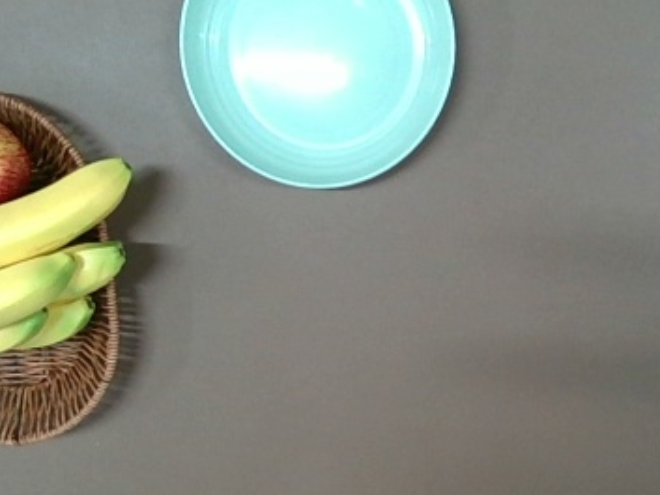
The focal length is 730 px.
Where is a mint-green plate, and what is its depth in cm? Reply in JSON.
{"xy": [316, 12], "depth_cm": 52.9}
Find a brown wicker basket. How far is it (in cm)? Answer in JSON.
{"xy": [14, 398], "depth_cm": 59.3}
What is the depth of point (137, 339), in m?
0.594
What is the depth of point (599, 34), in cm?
53.4
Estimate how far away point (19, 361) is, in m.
0.589
